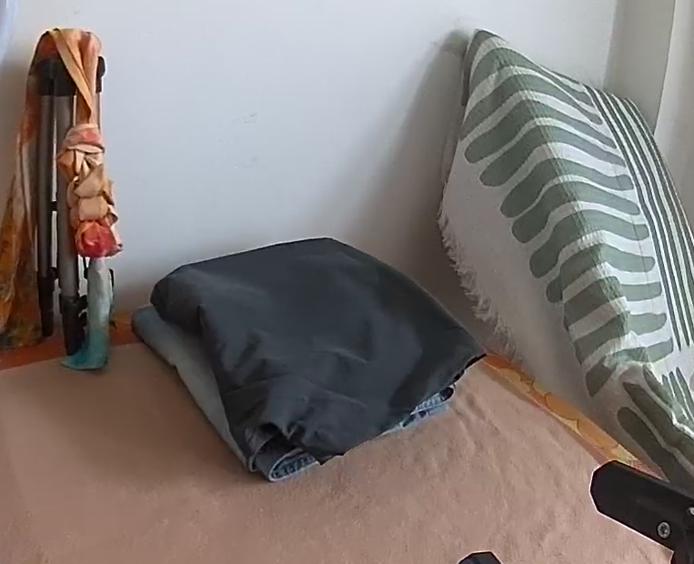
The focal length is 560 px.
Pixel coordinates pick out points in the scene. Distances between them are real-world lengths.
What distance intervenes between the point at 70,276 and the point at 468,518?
0.418 m

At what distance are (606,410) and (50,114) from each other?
2.326ft

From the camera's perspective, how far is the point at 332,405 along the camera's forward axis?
1.393 feet

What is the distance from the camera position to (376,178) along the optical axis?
0.803 meters

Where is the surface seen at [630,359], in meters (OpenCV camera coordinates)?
(0.366, 0.078, 0.646)

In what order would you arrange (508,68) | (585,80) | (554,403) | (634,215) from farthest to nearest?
(585,80)
(634,215)
(508,68)
(554,403)

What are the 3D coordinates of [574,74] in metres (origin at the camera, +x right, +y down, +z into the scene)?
(0.470, -0.432, 1.018)

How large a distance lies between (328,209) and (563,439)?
0.424 meters

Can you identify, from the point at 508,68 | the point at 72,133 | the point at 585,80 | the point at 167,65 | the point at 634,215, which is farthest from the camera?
the point at 585,80

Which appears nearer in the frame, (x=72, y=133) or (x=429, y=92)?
(x=72, y=133)

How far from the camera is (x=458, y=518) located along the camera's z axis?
1.377 feet

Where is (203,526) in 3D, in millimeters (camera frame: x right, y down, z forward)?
(-98, 170, 355)

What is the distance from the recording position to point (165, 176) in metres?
0.602

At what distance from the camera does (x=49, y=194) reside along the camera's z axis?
0.488 m

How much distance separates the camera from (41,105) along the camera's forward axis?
0.452 meters

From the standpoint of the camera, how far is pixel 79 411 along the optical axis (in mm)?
436

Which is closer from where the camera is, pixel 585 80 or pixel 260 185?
pixel 260 185

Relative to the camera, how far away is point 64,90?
0.425 metres

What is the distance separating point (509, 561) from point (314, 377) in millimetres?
214

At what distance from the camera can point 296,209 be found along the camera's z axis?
2.418ft

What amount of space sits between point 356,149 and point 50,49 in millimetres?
430

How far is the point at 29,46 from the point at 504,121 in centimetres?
59.7

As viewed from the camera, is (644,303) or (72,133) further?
(644,303)
